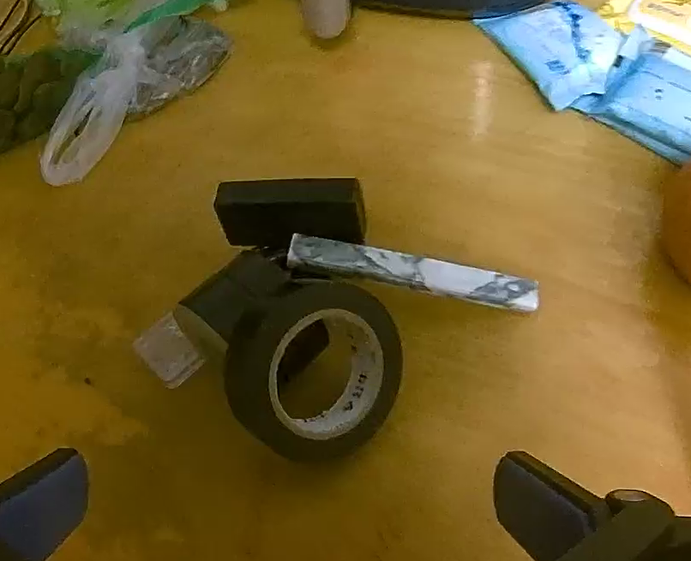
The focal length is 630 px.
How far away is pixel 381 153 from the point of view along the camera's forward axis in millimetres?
379

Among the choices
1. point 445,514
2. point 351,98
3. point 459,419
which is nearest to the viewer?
point 445,514

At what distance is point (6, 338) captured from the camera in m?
0.34

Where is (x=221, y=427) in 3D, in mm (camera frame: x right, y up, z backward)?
(-57, -68, -287)

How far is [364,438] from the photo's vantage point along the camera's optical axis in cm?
26.4

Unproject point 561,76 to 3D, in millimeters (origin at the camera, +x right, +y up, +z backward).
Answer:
(136, 127, -371)

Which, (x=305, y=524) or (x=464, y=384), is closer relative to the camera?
(x=305, y=524)

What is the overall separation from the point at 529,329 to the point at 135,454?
196 mm

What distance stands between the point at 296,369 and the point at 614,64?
27.2 centimetres

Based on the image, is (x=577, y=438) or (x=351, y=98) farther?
(x=351, y=98)

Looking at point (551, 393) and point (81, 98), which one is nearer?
point (551, 393)

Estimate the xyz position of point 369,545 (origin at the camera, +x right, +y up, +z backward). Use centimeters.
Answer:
(1.1, -10.8, -24.7)

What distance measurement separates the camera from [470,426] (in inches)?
10.70

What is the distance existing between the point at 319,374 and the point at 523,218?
138mm

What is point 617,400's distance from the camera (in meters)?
0.27

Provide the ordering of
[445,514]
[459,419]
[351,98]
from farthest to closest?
[351,98], [459,419], [445,514]

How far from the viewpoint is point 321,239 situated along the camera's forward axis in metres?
0.30

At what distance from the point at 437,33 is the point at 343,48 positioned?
71mm

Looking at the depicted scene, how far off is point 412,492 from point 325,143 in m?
0.22

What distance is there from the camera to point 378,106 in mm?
406

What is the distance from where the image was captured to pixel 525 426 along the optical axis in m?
0.27

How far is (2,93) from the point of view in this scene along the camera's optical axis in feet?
1.39

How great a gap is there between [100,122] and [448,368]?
29.6cm
